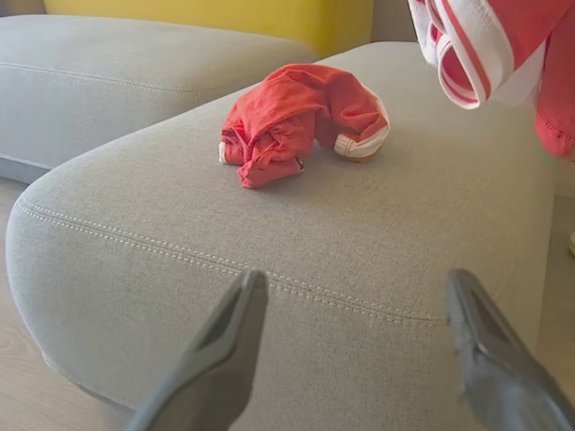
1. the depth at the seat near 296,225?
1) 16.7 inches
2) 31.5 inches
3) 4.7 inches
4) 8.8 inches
1
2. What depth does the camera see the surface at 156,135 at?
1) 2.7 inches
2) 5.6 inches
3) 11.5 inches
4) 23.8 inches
4
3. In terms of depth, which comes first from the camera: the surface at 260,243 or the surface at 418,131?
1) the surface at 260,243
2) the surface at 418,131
1
